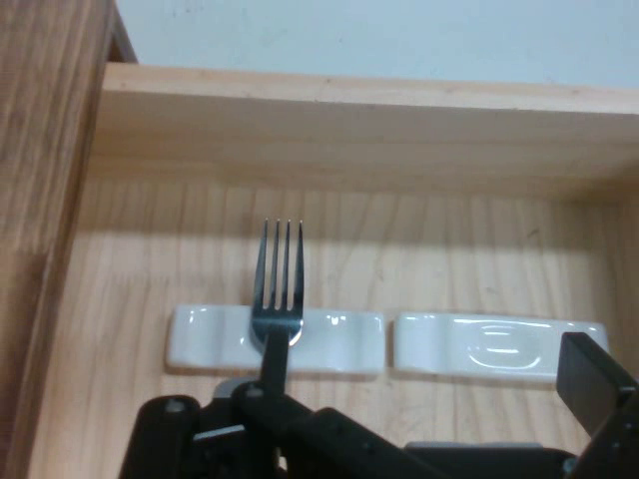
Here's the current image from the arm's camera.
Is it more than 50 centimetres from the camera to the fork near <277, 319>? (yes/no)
no
